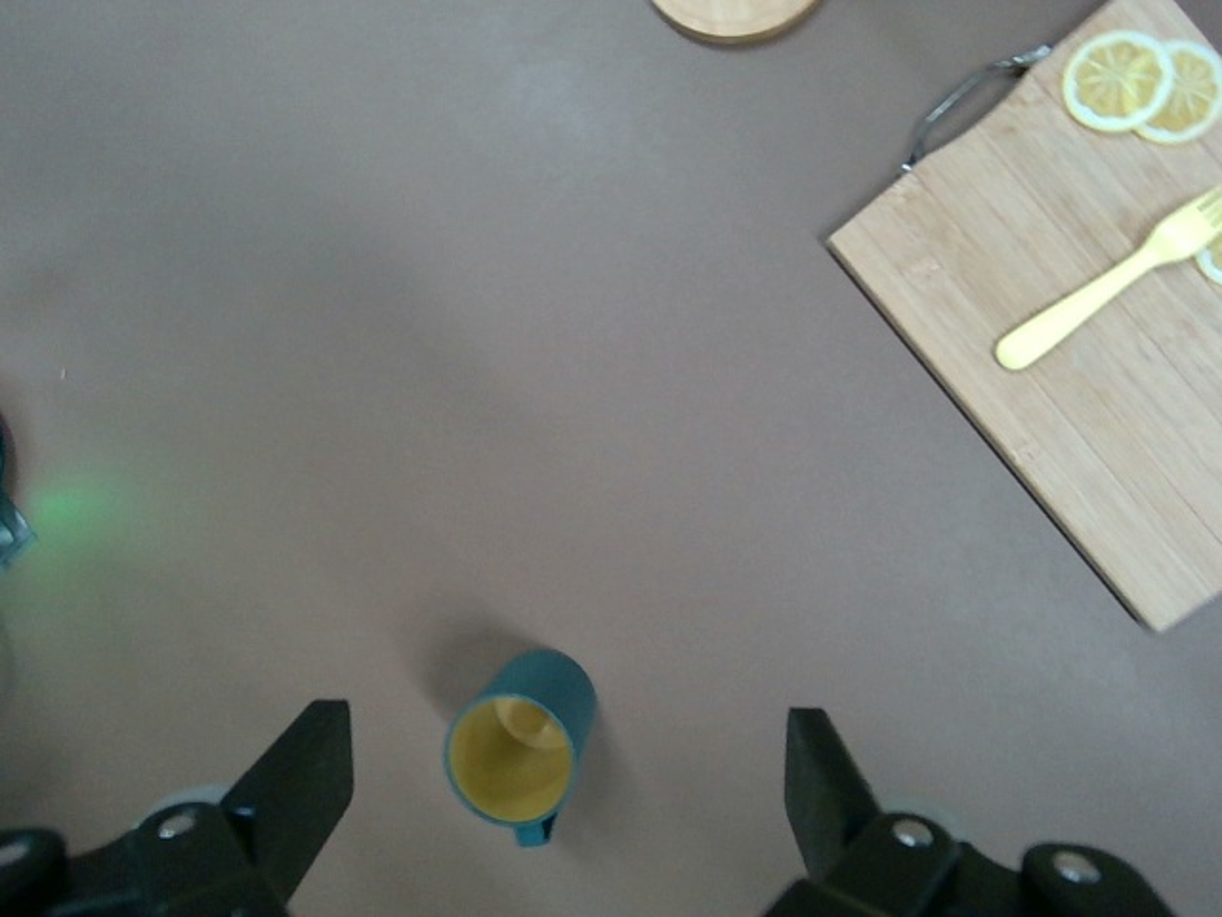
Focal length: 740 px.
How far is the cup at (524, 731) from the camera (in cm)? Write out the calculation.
Actual span ~ 11.9 cm
Opposite edges: (482, 818), (563, 654)
Apparent span = sqrt((563 - 482)**2 + (818 - 654)**2) = 183 px
Depth = focal length * actual span / apparent span = 740 * 11.9 / 183 = 48.1 cm
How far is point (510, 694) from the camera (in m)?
0.440
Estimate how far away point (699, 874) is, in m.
0.534
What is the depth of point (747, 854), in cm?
52.8
